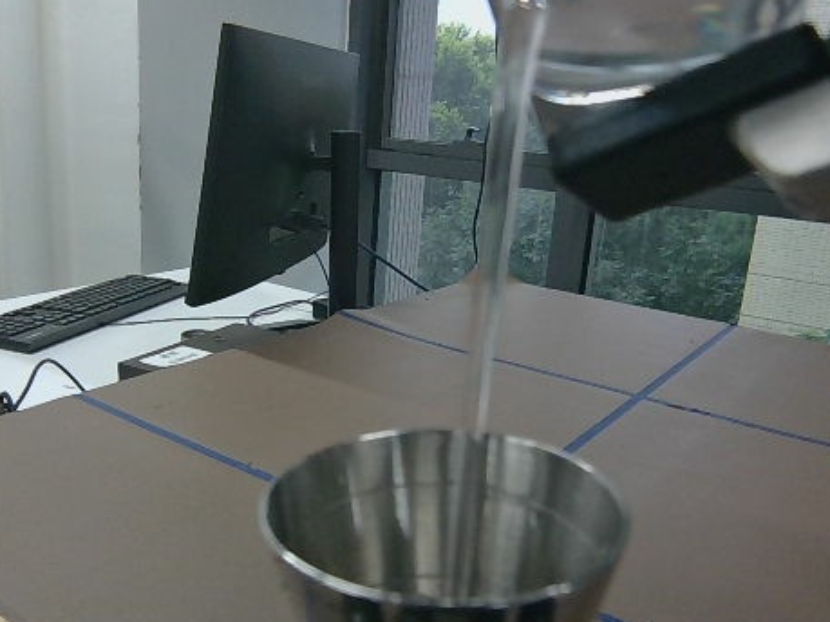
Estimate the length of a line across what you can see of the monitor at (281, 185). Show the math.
True size: about 30.9 cm
Edges: (270, 276), (301, 42)
Apparent size = sqrt((301 - 270)^2 + (276 - 42)^2) = 236 px
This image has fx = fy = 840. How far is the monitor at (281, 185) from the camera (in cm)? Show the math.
Depth = focal length * true size / apparent size = 840 * 30.9 / 236 = 110.0 cm
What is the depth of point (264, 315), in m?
1.420
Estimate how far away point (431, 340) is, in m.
1.021
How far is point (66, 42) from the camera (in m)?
2.391
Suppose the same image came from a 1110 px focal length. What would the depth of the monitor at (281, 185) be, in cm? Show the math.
Depth = focal length * true size / apparent size = 1110 * 30.9 / 236 = 145.3 cm
